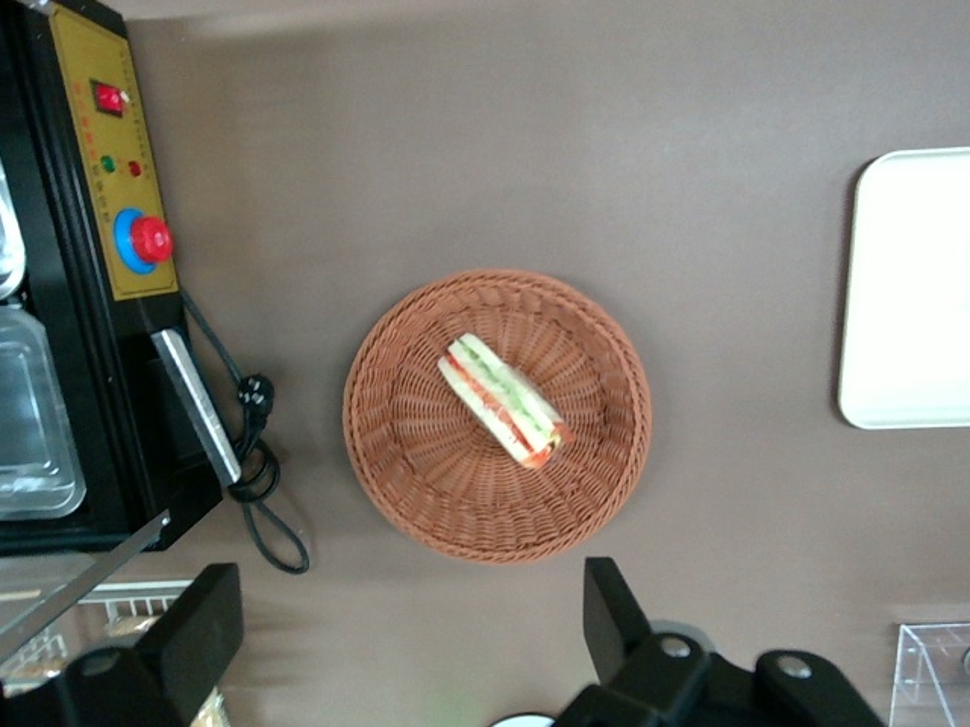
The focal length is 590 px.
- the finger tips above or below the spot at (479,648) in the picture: above
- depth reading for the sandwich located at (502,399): 52.5 centimeters
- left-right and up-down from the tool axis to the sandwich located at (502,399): right: 2.6 centimeters; down: 3.2 centimeters
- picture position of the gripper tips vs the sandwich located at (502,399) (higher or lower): lower
